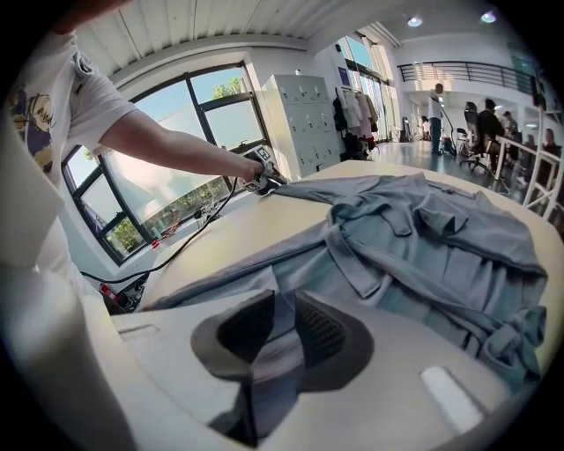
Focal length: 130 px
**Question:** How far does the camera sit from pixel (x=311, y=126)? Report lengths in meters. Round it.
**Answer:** ~1.61 meters.

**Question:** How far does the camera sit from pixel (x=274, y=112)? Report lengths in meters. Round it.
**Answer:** ~1.53 meters.

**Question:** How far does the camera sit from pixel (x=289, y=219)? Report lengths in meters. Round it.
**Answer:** ~0.31 meters.

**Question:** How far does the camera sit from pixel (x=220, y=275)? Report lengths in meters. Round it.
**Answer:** ~0.20 meters.

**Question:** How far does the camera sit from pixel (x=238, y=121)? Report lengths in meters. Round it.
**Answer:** ~1.76 meters.

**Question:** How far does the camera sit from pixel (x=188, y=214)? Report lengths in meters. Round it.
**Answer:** ~2.01 meters.

